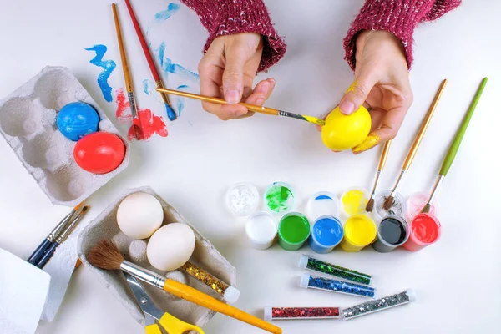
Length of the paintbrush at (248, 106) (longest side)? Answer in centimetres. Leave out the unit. 18.2
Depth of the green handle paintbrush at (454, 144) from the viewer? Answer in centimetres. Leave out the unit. 65.0
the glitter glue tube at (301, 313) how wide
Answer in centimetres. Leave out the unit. 1.1
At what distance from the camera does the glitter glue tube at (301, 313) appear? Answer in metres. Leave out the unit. 0.590
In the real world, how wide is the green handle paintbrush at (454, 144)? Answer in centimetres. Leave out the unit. 0.8
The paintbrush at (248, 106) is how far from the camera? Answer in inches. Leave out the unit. 23.9
